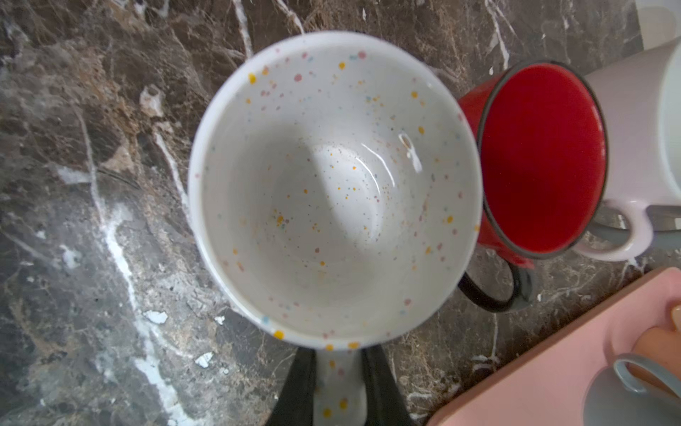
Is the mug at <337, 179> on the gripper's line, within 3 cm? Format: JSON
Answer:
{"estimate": false}
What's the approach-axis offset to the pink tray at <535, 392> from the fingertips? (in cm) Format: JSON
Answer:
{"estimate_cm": 7.1}
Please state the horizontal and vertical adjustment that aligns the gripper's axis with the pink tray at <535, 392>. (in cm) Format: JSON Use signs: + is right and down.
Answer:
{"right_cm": 19.6, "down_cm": 17.0}
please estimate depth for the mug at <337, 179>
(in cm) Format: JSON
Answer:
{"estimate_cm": 12.6}
